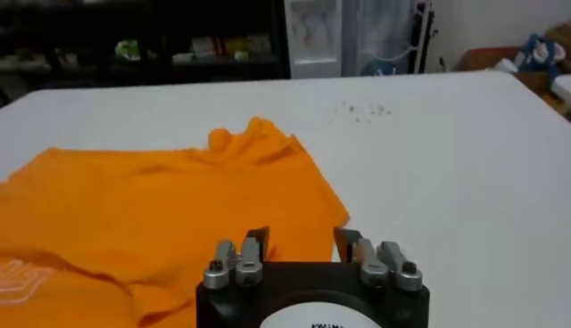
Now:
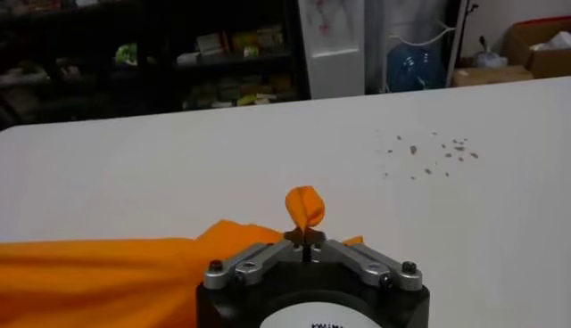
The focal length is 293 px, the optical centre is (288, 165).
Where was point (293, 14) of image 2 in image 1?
[280, 25]
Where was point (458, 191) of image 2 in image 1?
[373, 131]
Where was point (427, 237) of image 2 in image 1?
[349, 153]
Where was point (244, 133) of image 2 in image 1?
[235, 99]
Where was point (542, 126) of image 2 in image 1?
[435, 100]
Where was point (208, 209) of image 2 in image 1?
[208, 140]
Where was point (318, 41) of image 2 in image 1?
[302, 50]
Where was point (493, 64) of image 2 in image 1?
hidden
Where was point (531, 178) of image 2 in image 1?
[418, 126]
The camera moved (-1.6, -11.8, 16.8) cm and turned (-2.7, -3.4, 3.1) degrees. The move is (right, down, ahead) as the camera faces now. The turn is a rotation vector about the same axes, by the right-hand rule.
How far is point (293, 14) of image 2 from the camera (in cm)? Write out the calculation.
Same point in image 1: (280, 25)
Lens distortion: small
With the camera's turn undone = (280, 25) rotated by (2.7, 3.4, -3.1) degrees = (289, 8)
Shift in y = 8 - 14 = -6 px, too small to triangulate
Depth ≈ 147.7 cm
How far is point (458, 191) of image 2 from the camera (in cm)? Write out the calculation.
Same point in image 1: (373, 131)
Lens distortion: small
With the camera's turn undone = (373, 131) rotated by (2.7, 3.4, -3.1) degrees = (390, 111)
Shift in y = 111 - 191 = -80 px
Pixels from centre = 111 - 165 = -54 px
Depth = (focal length × move down - pixels from centre × move ahead) / shift = (293 × (-11.8) - (-54) × 16.8) / (-80) = (-3457.4 - (-907.2)) / (-80) = -2550.2 / (-80) = 31.9 cm
